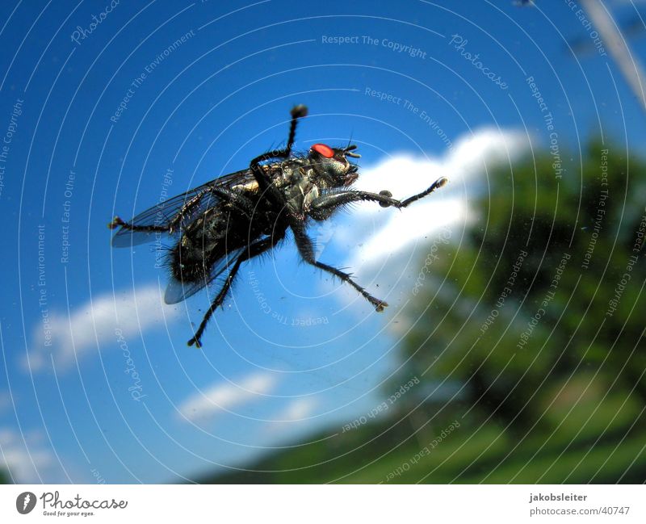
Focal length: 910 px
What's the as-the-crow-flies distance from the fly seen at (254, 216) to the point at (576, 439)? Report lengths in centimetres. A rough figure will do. 2 centimetres.
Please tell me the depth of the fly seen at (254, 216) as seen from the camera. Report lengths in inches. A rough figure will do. 2 inches.
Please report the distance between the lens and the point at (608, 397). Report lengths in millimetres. 45 millimetres.
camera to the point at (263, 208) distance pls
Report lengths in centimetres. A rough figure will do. 5 centimetres.
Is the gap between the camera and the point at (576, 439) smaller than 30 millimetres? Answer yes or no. No.
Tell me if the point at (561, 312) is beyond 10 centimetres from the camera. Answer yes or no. No.
